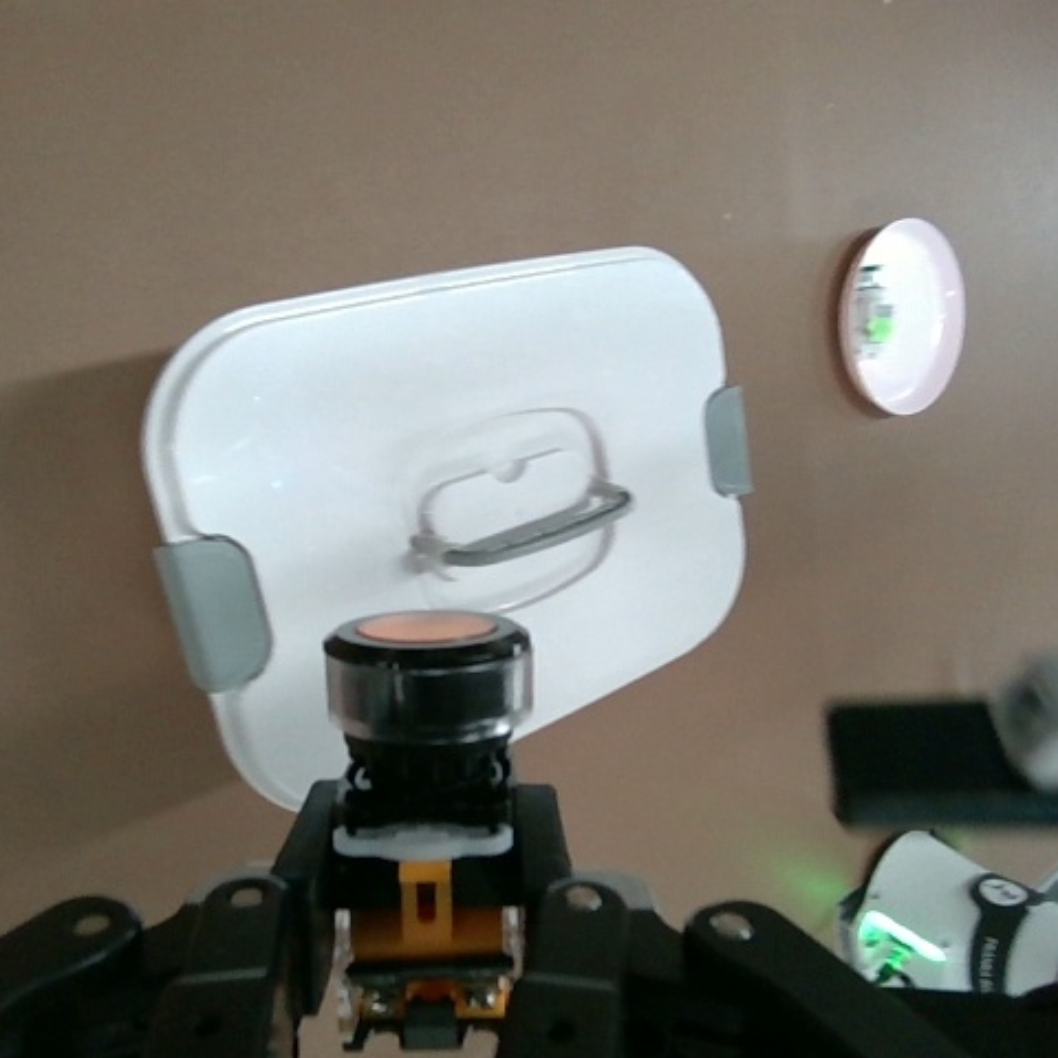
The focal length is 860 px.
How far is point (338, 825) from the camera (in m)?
0.133
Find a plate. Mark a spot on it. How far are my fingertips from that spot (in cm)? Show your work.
Where the fingertips would meet: at (431, 861), depth ≈ 16.4 cm
Plate: at (902, 292), depth ≈ 81.6 cm
Forward = object depth − fingertip depth = 81.6 − 16.4 = 65.2 cm
Right of the fingertips ≈ 41.1 cm
Down from the fingertips ≈ -29.9 cm
Total distance = √(forward² + right² + down²) = √(65.2² + 41.1² + (-29.9)²) = 82.7 cm
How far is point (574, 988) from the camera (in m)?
0.095
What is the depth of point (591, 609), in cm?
46.7
